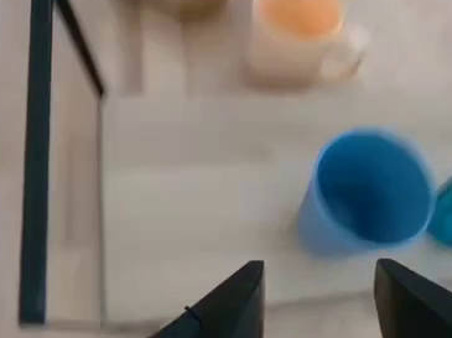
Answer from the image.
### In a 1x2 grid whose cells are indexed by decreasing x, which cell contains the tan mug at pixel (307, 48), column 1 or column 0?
column 0

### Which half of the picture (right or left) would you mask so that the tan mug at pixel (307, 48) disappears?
right

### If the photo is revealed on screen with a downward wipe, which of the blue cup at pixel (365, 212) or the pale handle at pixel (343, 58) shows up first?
the pale handle

